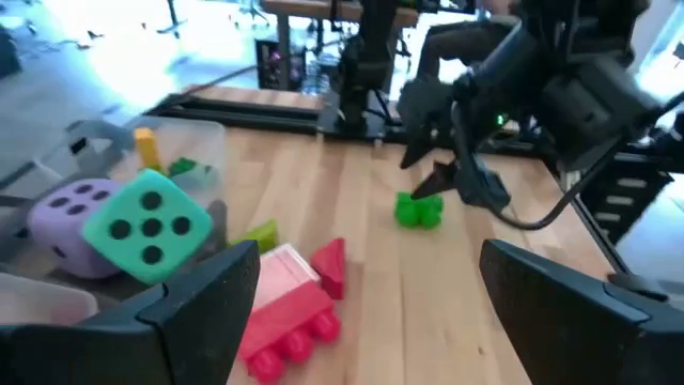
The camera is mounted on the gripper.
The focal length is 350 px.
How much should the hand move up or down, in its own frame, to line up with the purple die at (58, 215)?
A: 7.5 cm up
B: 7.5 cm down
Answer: B
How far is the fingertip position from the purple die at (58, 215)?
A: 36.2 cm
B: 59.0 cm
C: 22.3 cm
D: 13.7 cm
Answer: A
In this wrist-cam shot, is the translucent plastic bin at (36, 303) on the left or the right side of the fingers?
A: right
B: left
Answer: B
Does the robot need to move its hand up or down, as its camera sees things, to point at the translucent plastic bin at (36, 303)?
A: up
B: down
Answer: B
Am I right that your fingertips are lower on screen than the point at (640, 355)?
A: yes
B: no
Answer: B
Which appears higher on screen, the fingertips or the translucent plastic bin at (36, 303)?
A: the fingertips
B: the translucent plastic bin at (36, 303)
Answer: A
